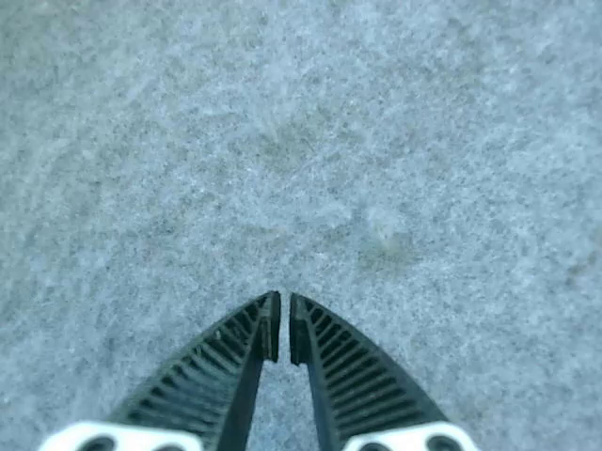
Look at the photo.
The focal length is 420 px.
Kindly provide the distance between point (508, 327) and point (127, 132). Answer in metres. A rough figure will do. 0.16 metres
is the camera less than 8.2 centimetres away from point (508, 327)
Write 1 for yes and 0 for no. 0
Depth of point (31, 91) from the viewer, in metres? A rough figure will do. 0.20 metres
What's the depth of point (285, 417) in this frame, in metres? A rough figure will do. 0.14 metres
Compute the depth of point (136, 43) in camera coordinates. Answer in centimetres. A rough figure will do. 19 centimetres
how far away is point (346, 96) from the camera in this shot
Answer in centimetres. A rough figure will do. 16 centimetres
